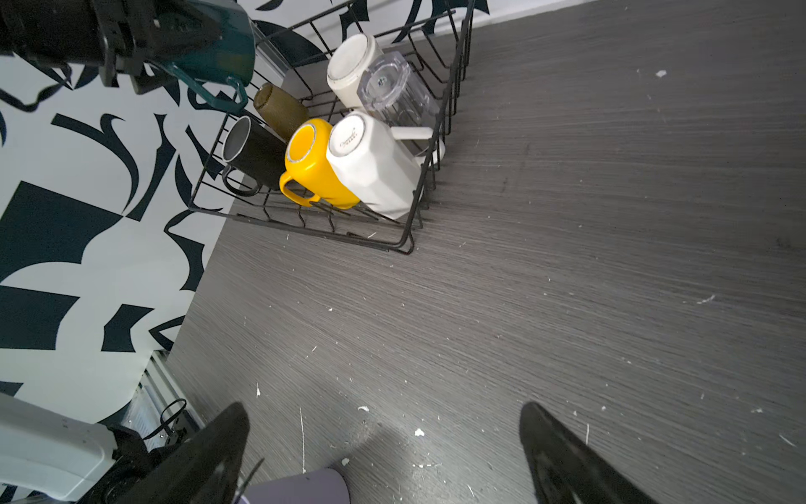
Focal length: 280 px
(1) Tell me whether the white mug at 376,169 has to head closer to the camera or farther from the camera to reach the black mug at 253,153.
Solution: Farther
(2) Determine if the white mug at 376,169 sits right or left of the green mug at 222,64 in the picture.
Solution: Right
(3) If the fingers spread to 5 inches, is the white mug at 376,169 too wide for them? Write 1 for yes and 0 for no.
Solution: 0
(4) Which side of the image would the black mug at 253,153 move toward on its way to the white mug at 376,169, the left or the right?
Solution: Right
